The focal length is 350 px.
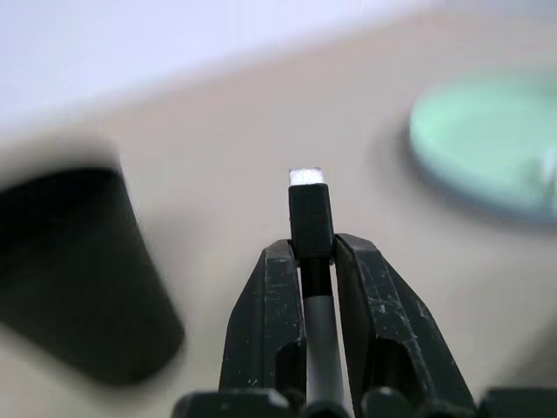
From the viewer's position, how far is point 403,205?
275 mm

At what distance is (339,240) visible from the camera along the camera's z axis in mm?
97

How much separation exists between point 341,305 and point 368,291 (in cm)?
2.1

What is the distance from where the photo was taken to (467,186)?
0.259m

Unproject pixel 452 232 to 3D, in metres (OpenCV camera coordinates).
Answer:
(0.126, 0.016, 0.249)

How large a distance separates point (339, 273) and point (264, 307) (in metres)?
0.032

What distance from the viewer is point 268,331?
6.4 centimetres

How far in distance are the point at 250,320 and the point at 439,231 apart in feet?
0.732

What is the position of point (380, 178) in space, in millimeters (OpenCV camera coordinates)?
(90, -29, 303)

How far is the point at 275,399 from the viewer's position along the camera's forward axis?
54 millimetres

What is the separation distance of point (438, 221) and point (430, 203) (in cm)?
2.1

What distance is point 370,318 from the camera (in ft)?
0.212

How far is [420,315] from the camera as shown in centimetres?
6.6

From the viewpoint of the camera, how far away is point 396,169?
1.015 ft

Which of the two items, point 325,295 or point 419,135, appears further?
point 419,135

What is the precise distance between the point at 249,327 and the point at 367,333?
0.022m

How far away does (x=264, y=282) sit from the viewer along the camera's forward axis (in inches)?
2.92

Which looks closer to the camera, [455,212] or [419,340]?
[419,340]

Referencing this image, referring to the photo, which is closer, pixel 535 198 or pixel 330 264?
pixel 330 264

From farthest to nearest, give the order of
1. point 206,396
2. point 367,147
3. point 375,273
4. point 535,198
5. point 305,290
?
point 367,147 > point 535,198 > point 305,290 > point 375,273 > point 206,396

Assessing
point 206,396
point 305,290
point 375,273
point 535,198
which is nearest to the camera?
point 206,396

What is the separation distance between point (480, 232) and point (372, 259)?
0.207m

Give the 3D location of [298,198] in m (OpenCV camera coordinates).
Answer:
(0.006, -0.004, 0.106)
